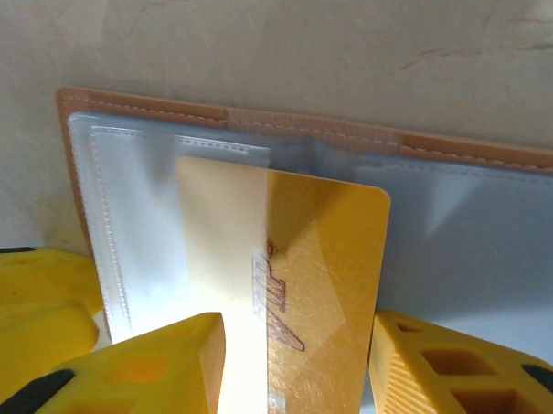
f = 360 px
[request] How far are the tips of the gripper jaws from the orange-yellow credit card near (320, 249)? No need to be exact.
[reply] 1in.
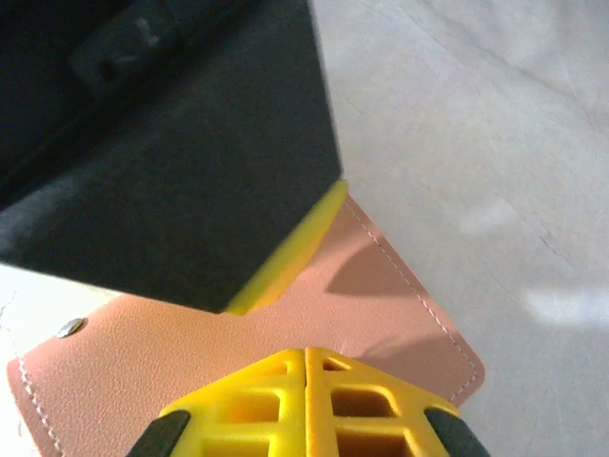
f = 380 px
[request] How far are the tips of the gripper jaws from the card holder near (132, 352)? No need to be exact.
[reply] 2in.
